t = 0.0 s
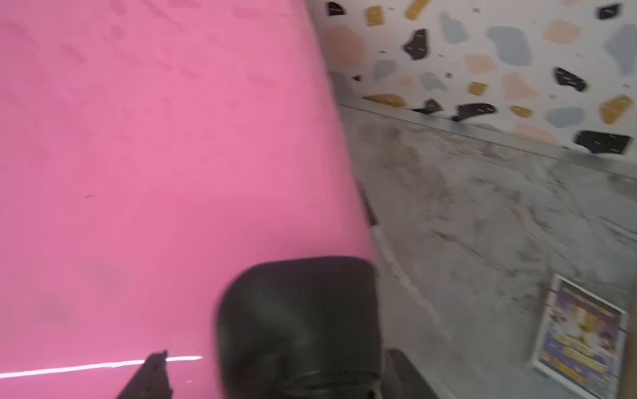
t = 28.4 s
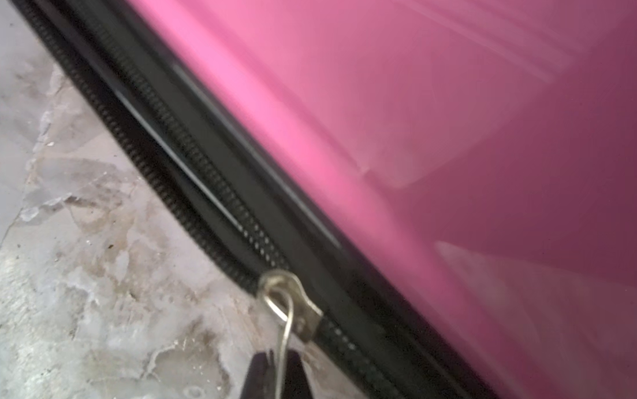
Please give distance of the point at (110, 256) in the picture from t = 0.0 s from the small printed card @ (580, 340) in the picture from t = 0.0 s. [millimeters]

~390 millimetres

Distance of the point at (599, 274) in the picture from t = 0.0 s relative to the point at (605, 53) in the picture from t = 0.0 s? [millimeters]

~212 millimetres

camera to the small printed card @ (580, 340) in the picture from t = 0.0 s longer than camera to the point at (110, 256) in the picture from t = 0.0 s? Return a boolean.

True

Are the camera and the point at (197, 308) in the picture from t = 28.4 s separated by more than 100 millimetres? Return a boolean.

True

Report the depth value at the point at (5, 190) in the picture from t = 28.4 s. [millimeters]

~183 millimetres

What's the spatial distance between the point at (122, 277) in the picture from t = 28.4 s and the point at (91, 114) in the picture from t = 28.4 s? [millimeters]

~87 millimetres

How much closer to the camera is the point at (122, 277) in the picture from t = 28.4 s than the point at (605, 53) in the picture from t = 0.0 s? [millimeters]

247 millimetres

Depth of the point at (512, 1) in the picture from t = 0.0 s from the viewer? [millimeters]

~417 millimetres

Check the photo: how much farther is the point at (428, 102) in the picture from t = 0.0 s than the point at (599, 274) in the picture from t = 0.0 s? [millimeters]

~113 millimetres

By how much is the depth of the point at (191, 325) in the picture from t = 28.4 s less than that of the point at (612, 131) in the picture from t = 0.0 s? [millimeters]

312 millimetres

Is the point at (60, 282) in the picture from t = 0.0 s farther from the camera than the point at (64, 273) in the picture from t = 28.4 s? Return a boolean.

False

